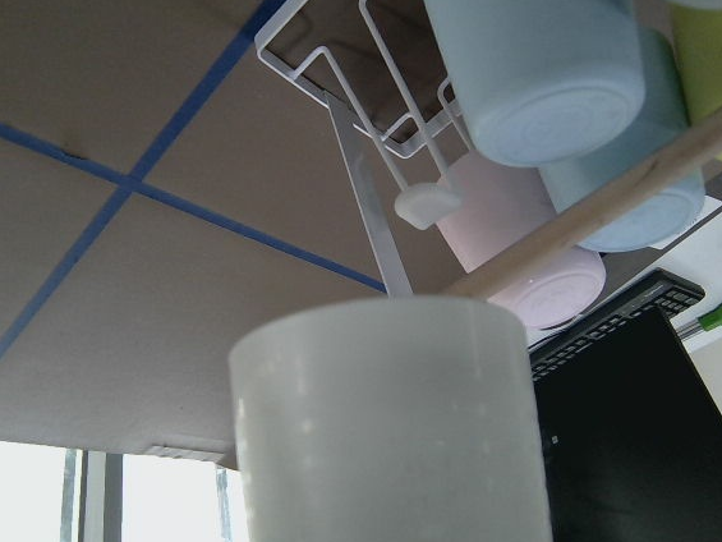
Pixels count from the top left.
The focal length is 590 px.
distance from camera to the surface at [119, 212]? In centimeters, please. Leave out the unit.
39.7
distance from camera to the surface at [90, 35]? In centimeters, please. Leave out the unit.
29.7
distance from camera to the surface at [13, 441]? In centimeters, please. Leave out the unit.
62.3
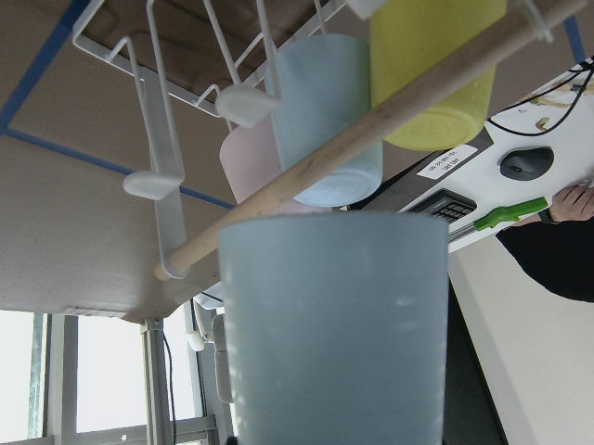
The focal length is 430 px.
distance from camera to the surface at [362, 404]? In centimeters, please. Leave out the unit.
9.9
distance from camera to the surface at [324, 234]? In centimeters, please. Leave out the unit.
9.8
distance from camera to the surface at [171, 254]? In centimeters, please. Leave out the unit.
26.2
